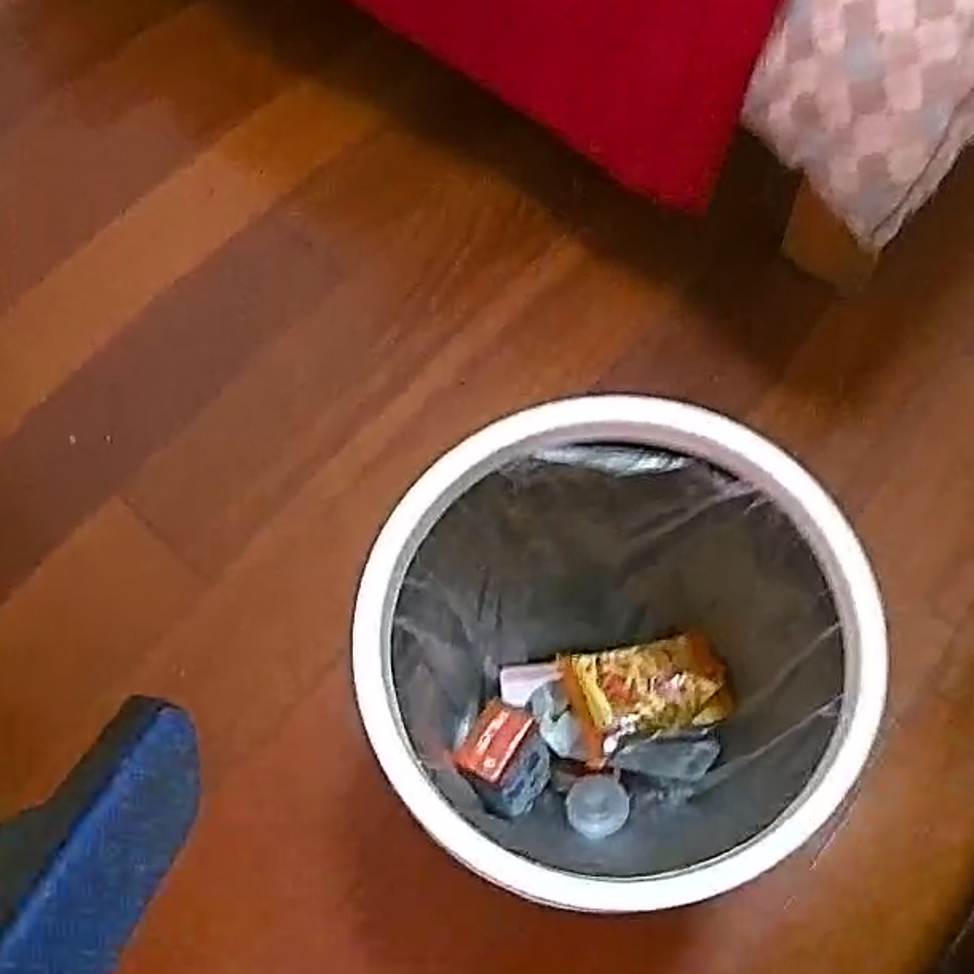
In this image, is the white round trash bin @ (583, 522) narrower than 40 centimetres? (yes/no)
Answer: Yes.
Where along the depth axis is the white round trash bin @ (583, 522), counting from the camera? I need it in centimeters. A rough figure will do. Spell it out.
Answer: Fifty-five centimetres.
